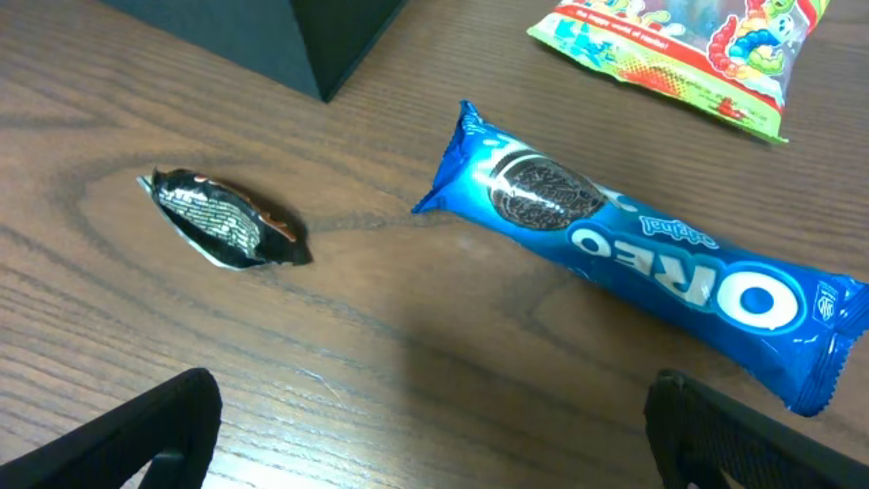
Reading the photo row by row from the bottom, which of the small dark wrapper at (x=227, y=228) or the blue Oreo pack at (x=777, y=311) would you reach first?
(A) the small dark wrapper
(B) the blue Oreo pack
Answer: (B)
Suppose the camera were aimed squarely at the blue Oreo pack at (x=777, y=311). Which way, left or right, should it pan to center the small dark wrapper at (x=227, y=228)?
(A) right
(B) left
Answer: (B)
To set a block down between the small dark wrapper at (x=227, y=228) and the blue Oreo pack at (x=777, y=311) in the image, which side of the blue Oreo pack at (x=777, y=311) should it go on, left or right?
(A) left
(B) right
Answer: (A)
